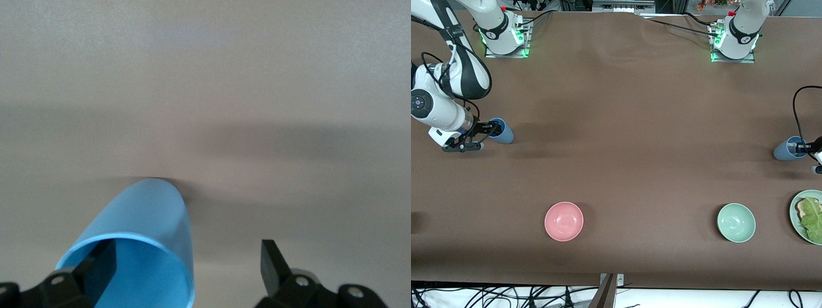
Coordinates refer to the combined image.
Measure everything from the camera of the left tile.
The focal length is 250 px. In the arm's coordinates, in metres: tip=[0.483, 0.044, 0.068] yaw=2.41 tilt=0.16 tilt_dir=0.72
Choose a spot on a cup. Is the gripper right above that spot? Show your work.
Cup: at (138, 219)
Spot straight below the gripper: (190, 245)
Offset right in the image: about -0.029 m
Offset up in the image: about 0.028 m
Image right, in the arm's axes = (cos(yaw), sin(yaw)) = (cos(2.41), sin(2.41)) = (-0.744, 0.668)
Image up, in the arm's axes = (-sin(yaw), cos(yaw)) = (-0.668, -0.744)
Move = offset right * image right + offset up * image up = -0.029 * (-0.744, 0.668) + 0.028 * (-0.668, -0.744) = (0.003, -0.040) m
New position = tip + move = (0.483, 0.044) + (0.003, -0.040) = (0.486, 0.004) m
Length of the move = sqrt(0.003^2 + (-0.040)^2) = 0.040 m
Lined up (within 0.02 m)? 0.040 >= 0.02, so no
